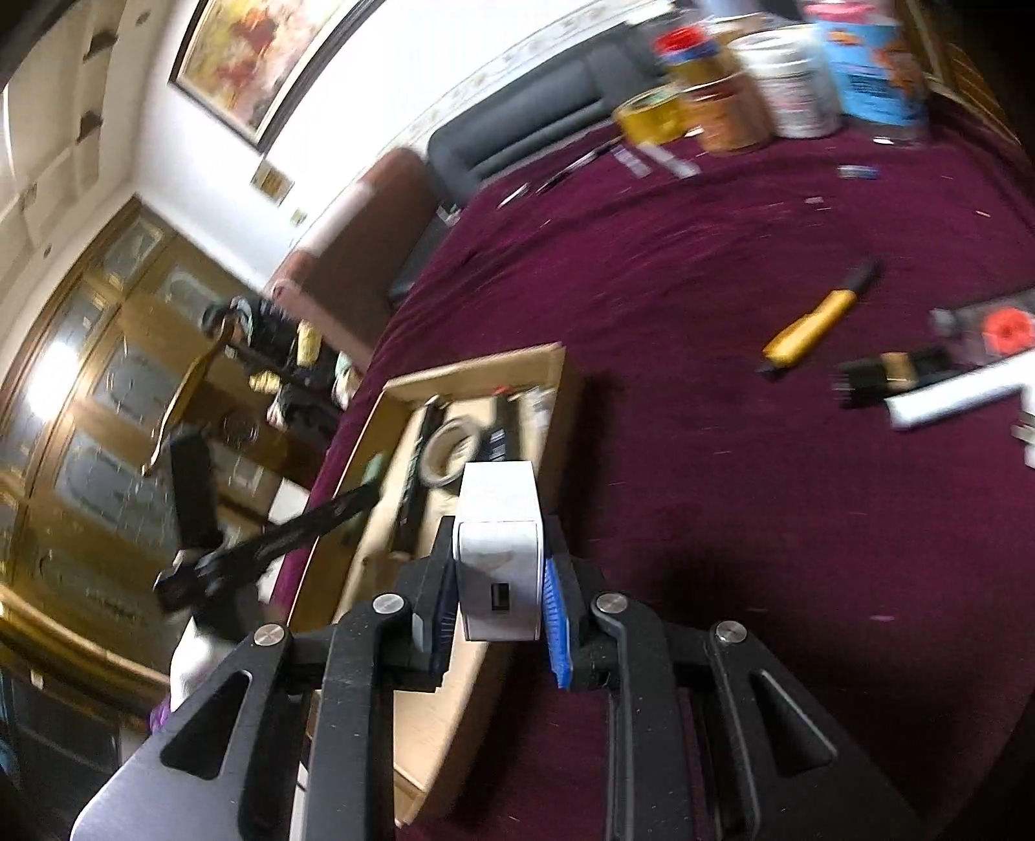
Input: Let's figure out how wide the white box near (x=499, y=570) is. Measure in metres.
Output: 0.025 m.
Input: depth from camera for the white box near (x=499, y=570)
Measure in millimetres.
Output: 103 mm.
